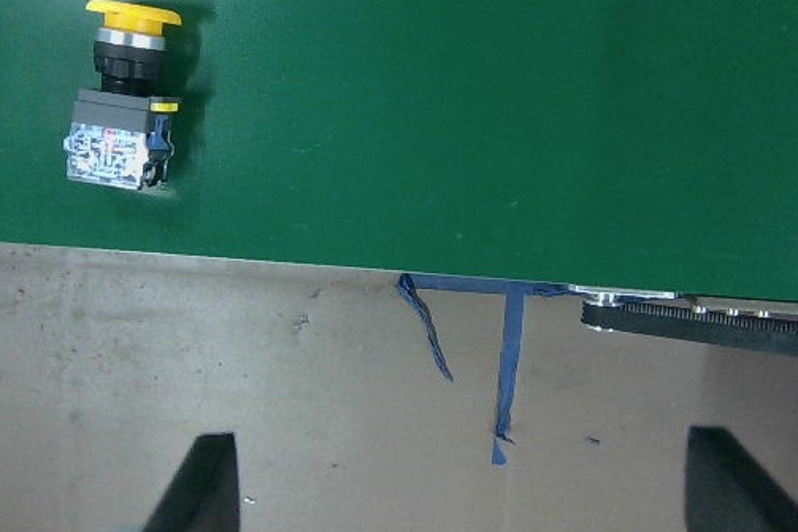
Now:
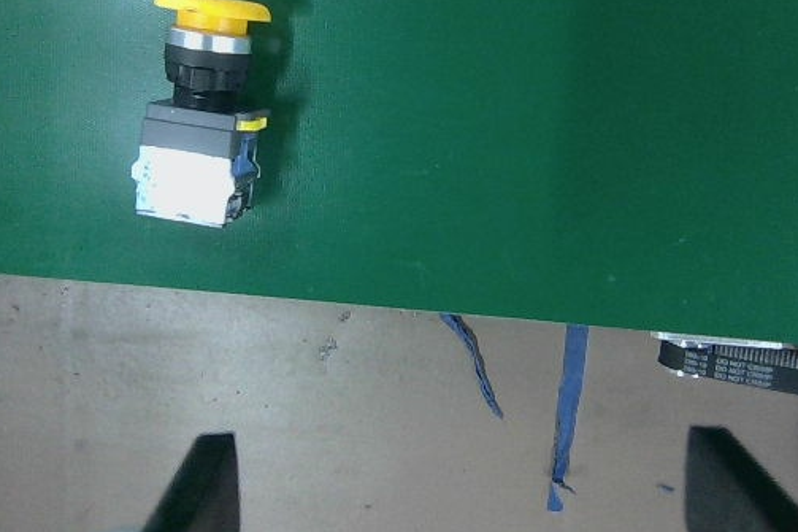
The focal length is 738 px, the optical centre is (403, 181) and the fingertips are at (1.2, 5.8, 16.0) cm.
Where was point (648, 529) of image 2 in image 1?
[579, 478]
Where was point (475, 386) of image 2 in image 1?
[428, 353]
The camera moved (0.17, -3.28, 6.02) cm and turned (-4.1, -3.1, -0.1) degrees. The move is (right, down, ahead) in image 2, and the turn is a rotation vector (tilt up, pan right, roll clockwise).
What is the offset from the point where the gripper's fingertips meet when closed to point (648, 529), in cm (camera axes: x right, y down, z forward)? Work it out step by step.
Same point in image 1: (579, 478)
Lens distortion: small
With the camera's turn undone = (579, 478) rotated by (4.1, 3.1, 0.1) degrees = (616, 422)
Shift in y = 422 - 529 = -107 px
Pixels from centre = 422 - 181 = 241 px
Depth = (focal length * move down - pixels from centre * move ahead) / shift = (738 * (-3.28) - 241 * 6.02) / (-107) = (-2420.64 - 1450.82) / (-107) = -3871.46 / (-107) = 36.2 cm
Right of the camera = (x - centre x) * depth / focal length = (648 - 403) * 36.2 / 738 = 12.0 cm
Down from the camera = (y - centre y) * depth / focal length = (529 - 181) * 36.2 / 738 = 17.1 cm
Offset = (right, down, depth) - fingertips = (12.0, 17.1, 36.2) - (1.2, 5.8, 16.0) = (10.8, 11.3, 20.2) cm
Between the fingers? no
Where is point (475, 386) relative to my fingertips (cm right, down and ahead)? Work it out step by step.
Same point in image 1: (428, 353)
Lens distortion: small
With the camera's turn undone = (428, 353) rotated by (4.1, 3.1, 0.1) degrees = (467, 299)
Shift in y = 299 - 386 = -87 px
Pixels from centre = 299 - 181 = 118 px
Depth = (focal length * move down - pixels from centre * move ahead) / shift = (738 * (-3.28) - 118 * 6.02) / (-87) = (-2420.64 - 710.36) / (-87) = -3131 / (-87) = 36.0 cm
Right of the camera = (x - centre x) * depth / focal length = (475 - 403) * 36.0 / 738 = 3.5 cm
Down from the camera = (y - centre y) * depth / focal length = (386 - 181) * 36.0 / 738 = 10.0 cm
Offset = (right, down, depth) - fingertips = (3.5, 10.0, 36.0) - (1.2, 5.8, 16.0) = (2.3, 4.2, 20.0) cm
Between the fingers? no
